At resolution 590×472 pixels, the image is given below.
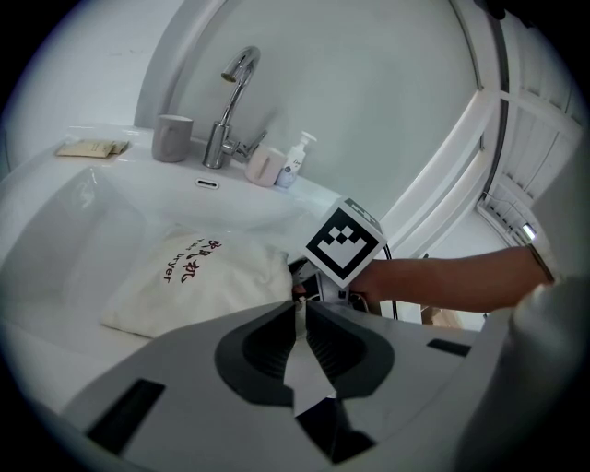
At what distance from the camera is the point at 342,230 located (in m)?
0.12

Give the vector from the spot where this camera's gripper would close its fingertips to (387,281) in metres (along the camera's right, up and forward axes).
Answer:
(0.107, -0.008, 0.047)

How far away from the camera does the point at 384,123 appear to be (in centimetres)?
53.0

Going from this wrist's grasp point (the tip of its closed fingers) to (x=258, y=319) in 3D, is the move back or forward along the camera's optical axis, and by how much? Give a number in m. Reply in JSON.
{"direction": "back", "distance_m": 0.037}

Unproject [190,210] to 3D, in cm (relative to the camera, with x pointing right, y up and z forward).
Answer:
(-26.3, 5.8, 28.8)

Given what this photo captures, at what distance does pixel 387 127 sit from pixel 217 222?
0.89 metres

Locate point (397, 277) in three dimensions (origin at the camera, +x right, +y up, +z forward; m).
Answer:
(0.126, -0.056, 0.151)

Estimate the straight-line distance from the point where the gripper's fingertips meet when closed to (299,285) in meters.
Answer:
0.06

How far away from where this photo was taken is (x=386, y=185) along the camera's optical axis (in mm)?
857

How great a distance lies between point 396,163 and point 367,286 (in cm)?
95.8

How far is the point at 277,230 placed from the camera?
1.399 feet

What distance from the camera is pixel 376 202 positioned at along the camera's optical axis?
0.94 meters

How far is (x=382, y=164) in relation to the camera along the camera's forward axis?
2.332 ft

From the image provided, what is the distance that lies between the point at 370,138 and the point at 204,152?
71.7 centimetres

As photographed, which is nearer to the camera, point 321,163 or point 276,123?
point 276,123

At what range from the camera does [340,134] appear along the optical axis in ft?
1.71

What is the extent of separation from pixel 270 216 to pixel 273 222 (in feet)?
0.08

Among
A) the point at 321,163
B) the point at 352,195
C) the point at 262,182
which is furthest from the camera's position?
the point at 352,195

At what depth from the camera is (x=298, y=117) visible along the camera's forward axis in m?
0.43

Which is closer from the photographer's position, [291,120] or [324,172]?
[291,120]

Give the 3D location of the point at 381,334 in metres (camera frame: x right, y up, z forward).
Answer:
(0.040, -0.049, 0.053)

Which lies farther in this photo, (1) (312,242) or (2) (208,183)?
(2) (208,183)

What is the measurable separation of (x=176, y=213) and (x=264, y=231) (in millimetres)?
240

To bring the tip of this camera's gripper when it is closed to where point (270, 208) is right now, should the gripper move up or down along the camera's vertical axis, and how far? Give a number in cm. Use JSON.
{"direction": "up", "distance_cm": 12.5}

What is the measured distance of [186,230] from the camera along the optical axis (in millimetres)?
287

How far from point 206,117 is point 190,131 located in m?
0.20

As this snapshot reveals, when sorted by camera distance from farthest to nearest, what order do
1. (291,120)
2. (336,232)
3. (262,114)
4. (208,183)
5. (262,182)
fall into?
(291,120)
(262,114)
(262,182)
(208,183)
(336,232)
